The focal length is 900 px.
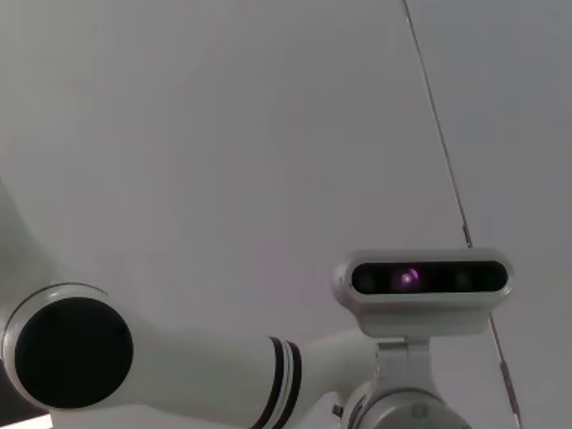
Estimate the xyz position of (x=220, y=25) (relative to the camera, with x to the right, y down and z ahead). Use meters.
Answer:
(-0.062, -0.179, 0.853)

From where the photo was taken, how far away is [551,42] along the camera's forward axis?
80.0 centimetres

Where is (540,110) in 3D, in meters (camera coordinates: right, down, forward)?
(0.231, -0.095, 0.802)

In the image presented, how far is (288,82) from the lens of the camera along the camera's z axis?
0.841 meters

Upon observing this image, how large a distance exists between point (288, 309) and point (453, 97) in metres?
0.248

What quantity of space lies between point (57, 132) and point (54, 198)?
0.062 m

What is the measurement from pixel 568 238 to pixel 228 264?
0.312 metres

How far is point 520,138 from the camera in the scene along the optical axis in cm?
80.5

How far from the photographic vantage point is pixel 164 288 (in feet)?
2.795

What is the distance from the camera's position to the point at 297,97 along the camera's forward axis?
839 millimetres

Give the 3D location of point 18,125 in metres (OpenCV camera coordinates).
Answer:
(-0.254, -0.086, 0.885)

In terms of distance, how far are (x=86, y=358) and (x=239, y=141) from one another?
412mm

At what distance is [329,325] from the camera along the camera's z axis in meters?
0.825

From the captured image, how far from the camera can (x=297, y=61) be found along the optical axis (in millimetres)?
839

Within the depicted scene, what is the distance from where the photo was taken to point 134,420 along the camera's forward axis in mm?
843

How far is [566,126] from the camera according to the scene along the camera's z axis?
0.798 metres

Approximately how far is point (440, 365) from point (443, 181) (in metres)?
0.169

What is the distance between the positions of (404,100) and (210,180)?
197 mm
